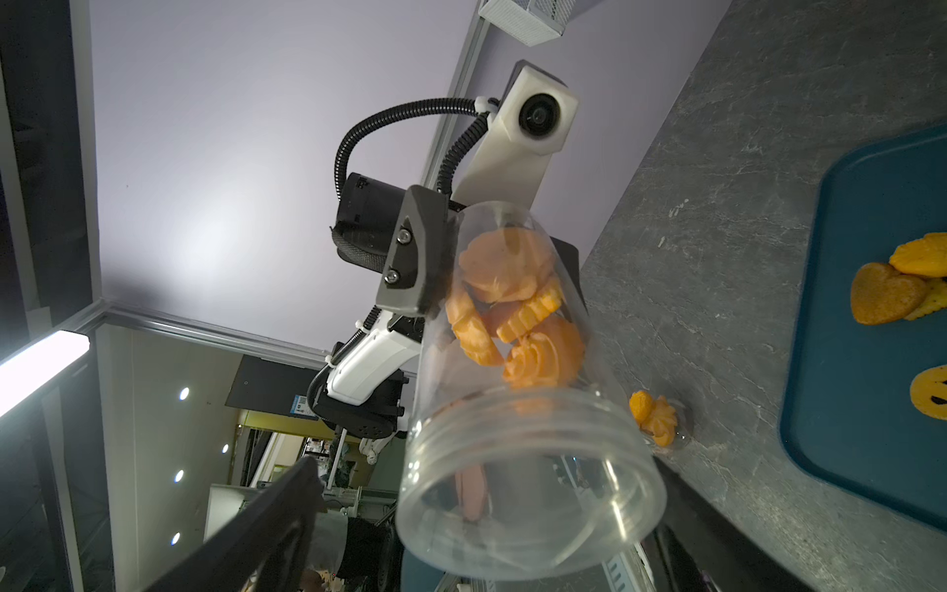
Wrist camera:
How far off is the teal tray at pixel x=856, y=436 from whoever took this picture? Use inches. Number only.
11.3

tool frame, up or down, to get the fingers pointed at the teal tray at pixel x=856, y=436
down

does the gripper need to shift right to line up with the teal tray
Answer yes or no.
yes

